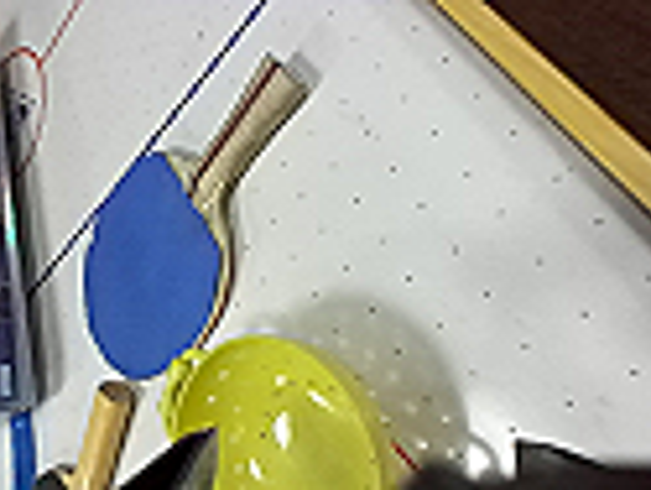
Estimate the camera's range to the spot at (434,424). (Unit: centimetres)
~22.3 cm
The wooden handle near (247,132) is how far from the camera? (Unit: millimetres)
~283 mm
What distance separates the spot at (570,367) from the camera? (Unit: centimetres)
~19.4 cm
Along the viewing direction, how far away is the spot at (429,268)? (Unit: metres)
~0.231 m
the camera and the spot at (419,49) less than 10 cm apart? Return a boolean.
false
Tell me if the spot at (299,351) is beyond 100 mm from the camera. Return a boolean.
true
